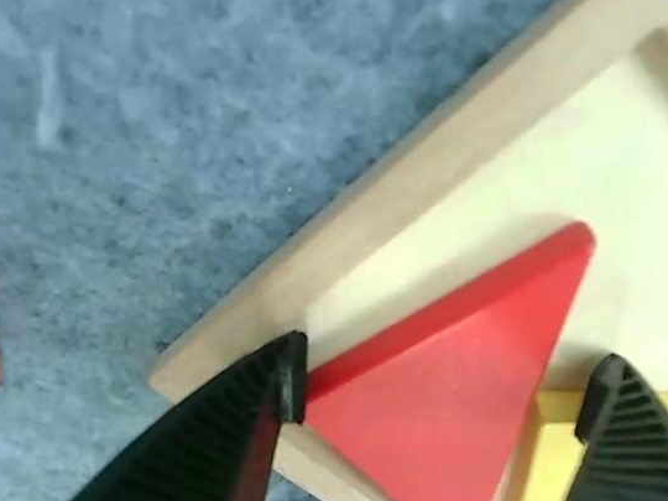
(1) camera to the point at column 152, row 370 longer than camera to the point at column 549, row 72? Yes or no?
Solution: yes
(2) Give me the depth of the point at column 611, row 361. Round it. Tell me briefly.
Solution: Around 11cm.
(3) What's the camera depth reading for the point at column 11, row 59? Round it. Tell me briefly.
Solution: Estimated at 9cm.
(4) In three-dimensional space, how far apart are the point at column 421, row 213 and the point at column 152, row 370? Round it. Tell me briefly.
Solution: About 7cm.
